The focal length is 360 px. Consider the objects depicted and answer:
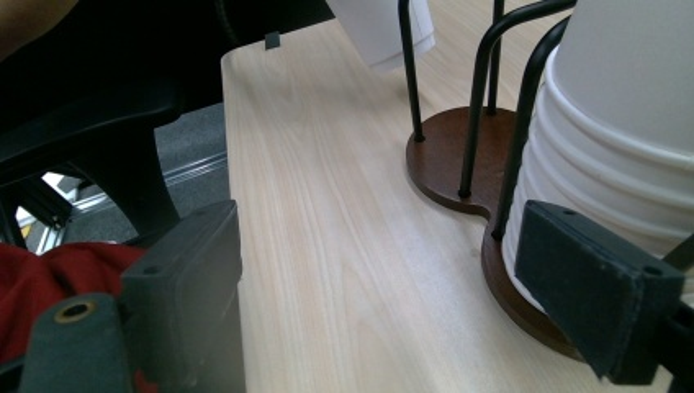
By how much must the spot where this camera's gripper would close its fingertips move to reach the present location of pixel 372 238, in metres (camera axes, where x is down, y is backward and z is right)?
(0.022, -0.128, 0.009)

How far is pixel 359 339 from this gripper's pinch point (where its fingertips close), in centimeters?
11.3

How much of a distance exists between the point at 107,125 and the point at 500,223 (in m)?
0.408

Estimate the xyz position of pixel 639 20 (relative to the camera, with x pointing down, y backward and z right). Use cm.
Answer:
(-4.2, -8.5, 7.1)

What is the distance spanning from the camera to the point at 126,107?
399 millimetres

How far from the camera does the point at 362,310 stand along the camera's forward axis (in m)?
0.208

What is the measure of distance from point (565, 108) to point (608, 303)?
2.69 inches

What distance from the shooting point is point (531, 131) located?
0.144 metres

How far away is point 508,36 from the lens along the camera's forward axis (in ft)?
1.233

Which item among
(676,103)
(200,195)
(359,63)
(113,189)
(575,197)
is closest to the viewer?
(676,103)

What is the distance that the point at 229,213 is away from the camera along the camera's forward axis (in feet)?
0.293

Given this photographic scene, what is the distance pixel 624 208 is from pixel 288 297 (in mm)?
176

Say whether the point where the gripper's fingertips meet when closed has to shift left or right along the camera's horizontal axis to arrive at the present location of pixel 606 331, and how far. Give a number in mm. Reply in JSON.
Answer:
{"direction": "right", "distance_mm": 42}

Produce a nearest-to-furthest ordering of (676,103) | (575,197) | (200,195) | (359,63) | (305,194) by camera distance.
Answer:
1. (676,103)
2. (575,197)
3. (305,194)
4. (359,63)
5. (200,195)

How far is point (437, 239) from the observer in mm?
230

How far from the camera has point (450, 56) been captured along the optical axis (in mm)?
372

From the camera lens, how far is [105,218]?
4.131ft

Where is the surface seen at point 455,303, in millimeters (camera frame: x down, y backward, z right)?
(61, -201, 62)

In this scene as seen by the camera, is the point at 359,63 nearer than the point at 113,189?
Yes

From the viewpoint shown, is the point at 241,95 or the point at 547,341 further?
the point at 241,95

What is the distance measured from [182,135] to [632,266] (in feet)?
5.291

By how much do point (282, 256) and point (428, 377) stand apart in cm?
11.8

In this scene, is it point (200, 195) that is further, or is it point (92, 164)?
point (200, 195)

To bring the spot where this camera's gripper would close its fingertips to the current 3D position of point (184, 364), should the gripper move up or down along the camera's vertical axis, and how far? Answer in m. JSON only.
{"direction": "down", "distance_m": 0.025}

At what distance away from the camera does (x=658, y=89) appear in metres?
0.087

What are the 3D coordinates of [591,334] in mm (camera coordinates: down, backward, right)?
(29, -73, 51)
